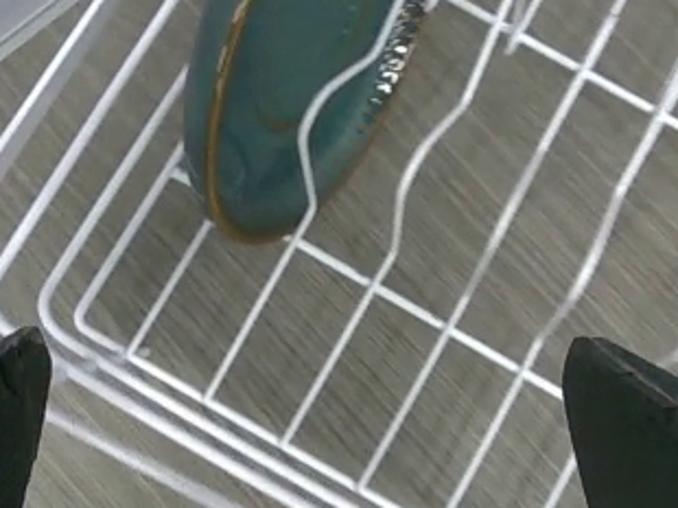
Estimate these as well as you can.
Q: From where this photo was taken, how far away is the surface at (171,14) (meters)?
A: The surface at (171,14) is at a depth of 0.328 m.
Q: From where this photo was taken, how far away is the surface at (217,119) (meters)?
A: The surface at (217,119) is at a depth of 0.207 m.
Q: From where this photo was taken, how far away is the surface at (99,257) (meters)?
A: The surface at (99,257) is at a depth of 0.310 m.
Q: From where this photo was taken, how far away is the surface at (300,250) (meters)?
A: The surface at (300,250) is at a depth of 0.317 m.
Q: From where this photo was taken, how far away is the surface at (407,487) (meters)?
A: The surface at (407,487) is at a depth of 0.307 m.
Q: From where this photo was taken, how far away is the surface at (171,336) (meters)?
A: The surface at (171,336) is at a depth of 0.307 m.
